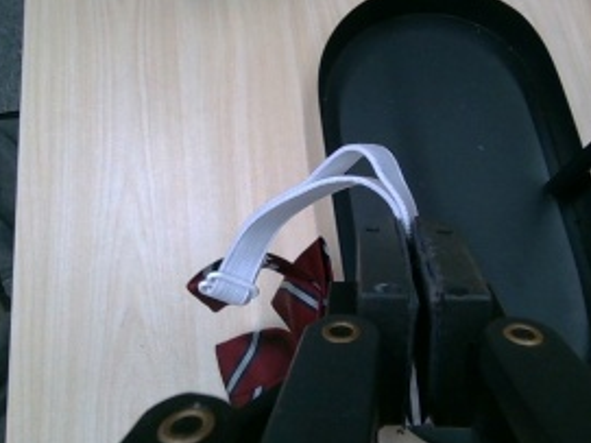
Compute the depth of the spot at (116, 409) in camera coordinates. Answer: The camera is 283 millimeters from the spot at (116, 409).
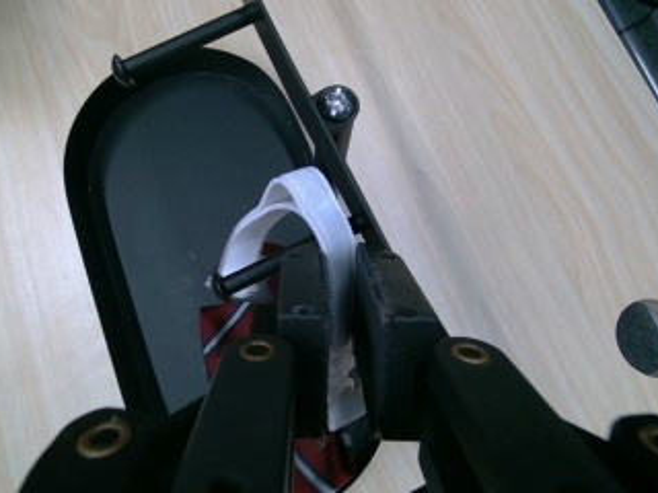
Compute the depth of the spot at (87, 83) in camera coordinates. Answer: The camera is 315 millimeters from the spot at (87, 83).
